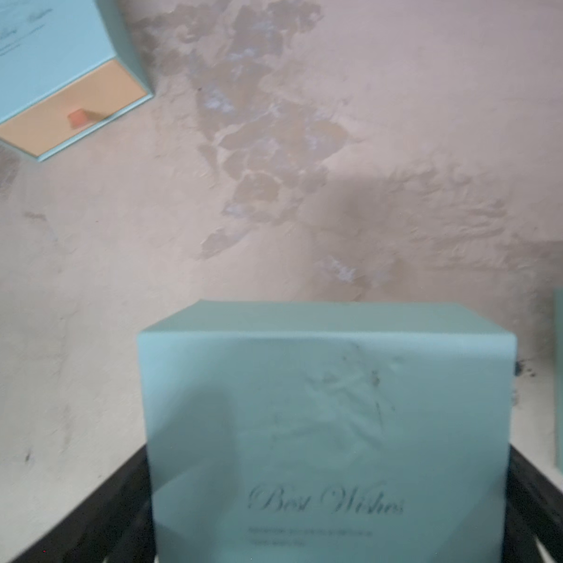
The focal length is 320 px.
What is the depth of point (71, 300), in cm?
20.9
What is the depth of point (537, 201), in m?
0.187
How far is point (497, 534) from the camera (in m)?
0.083
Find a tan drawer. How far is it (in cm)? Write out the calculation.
Location: (107, 88)
Endpoints: (11, 144), (131, 75)
Size in the image = sqrt((131 - 11)**2 + (144 - 75)**2) = 138 px
Physical size ~ 8.8 cm
Distance = focal length * physical size / size in the image = 320 * 8.8 / 138 = 20.4 cm
